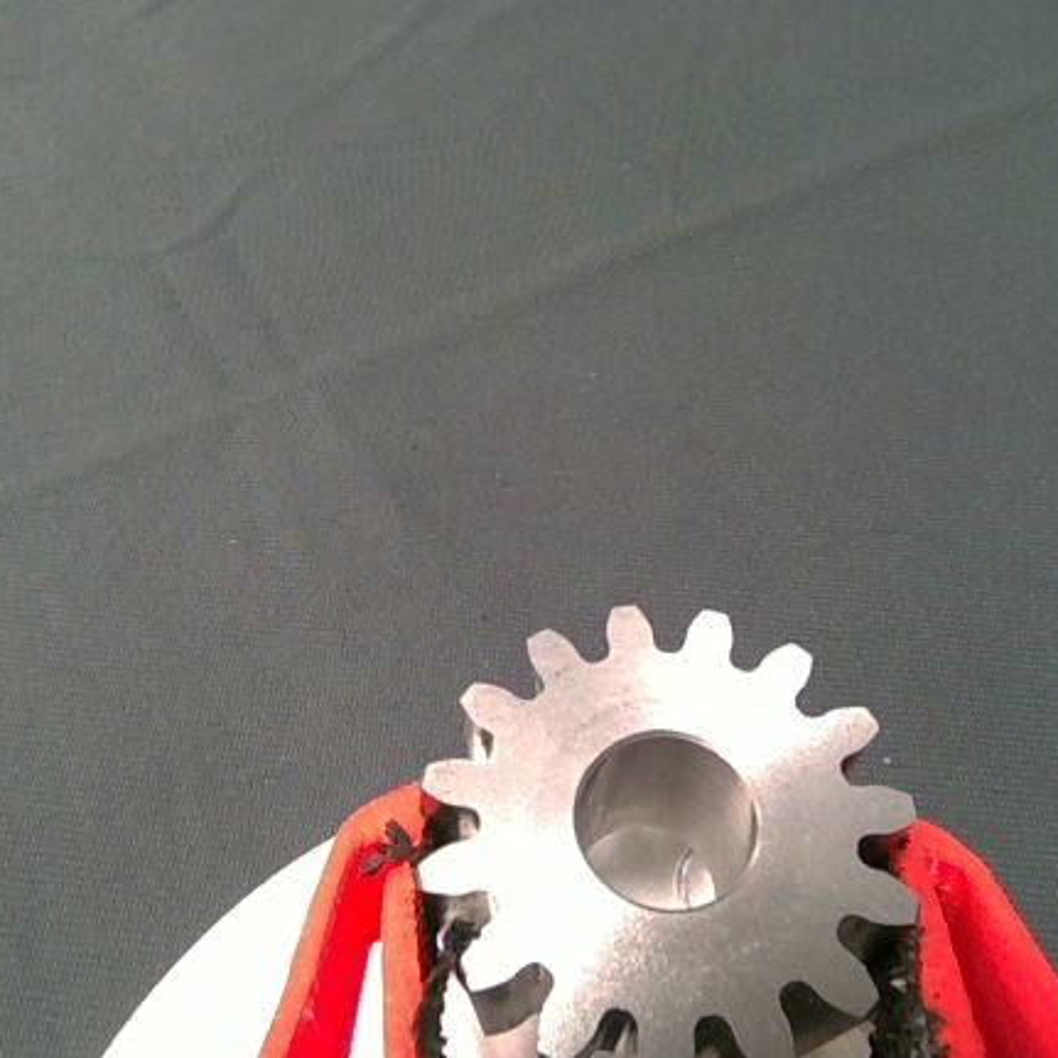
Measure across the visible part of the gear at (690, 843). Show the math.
Physical span ≈ 3.4 cm
Endpoints: (477, 937), (844, 777)
Apparent span = √((844 - 477)² + (937 - 777)²) = 400 px
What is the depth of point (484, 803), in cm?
8.2
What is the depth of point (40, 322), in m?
0.194
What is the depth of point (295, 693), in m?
0.153
